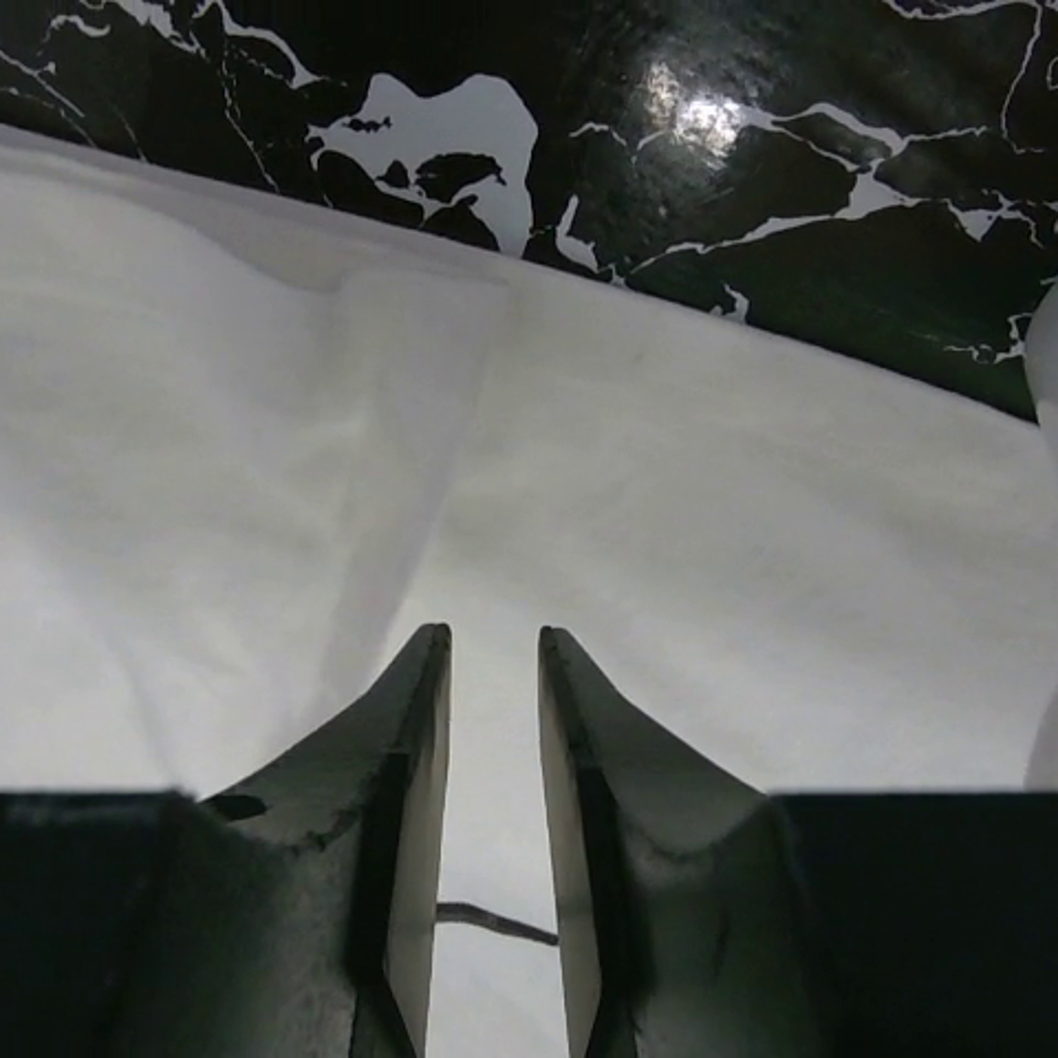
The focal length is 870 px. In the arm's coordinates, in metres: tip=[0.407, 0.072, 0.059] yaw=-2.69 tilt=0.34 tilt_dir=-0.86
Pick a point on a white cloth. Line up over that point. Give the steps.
White cloth: pixel (810, 552)
Where the gripper would land: (514, 513)
Offset right in the picture ≈ 0.066 m
Offset up in the picture ≈ -0.009 m
Picture right, in the arm's axes = (cos(yaw), sin(yaw)) = (cos(-2.69), sin(-2.69)) = (-0.900, -0.436)
Picture up, in the arm's axes = (-sin(yaw), cos(yaw)) = (0.436, -0.900)
Move = offset right × picture right + offset up × picture up = 0.066 × (-0.900, -0.436) + (-0.009) × (0.436, -0.900) = (-0.063, -0.021) m
Target = tip + move = (0.407, 0.072) + (-0.063, -0.021) = (0.344, 0.051) m
Distance to move = √((-0.063)² + (-0.021)²) = 0.066 m
Lined up before the move (within 0.02 m)? 0.066 ≥ 0.02, so no
